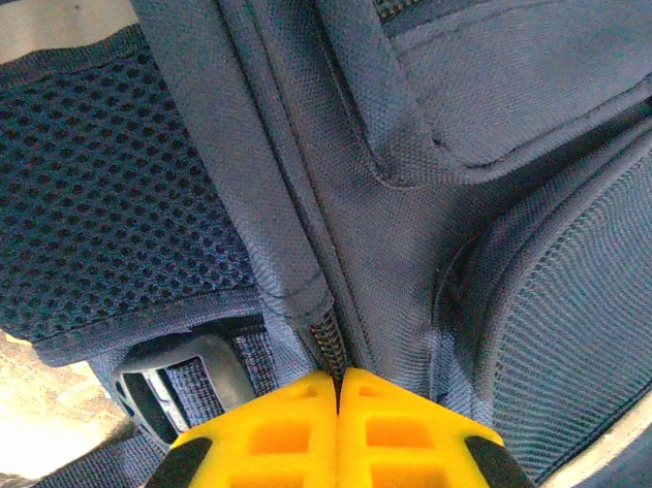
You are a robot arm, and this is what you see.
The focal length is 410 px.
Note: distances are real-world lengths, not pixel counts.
Q: Could you work out the distance between the point at (489, 346) and the point at (423, 280)? Use a full sentence.
A: The distance of the point at (489, 346) from the point at (423, 280) is about 2.6 cm.
Q: At what distance from the camera does the point at (122, 79) appear? Use a full sentence.
A: Seen from the camera, the point at (122, 79) lies at a depth of 9.4 cm.
Q: Estimate the camera's range to the point at (423, 280). Use a full sentence.
A: The z-distance from the camera to the point at (423, 280) is 12.0 cm.
Q: camera to the point at (281, 278) distance pls
Use a full sentence.
A: Seen from the camera, the point at (281, 278) lies at a depth of 8.5 cm.
Q: If I'm looking through this camera, how far away is the point at (489, 346)? Tell me briefly.
A: The camera depth at the point at (489, 346) is 10.9 cm.
Q: What distance is there between the point at (66, 328) and the point at (158, 270)? Use a full sentence.
A: The segment joining the point at (66, 328) and the point at (158, 270) has a length of 2.6 cm.
Q: How much distance lies between the point at (316, 368) and the point at (281, 278), point to point? Use a full sentence.
A: The distance of the point at (316, 368) from the point at (281, 278) is about 2.4 cm.
Q: Camera-to-point at (316, 368) range? Answer in a sentence.
A: The distance from the camera to the point at (316, 368) comes out to 9.3 cm.
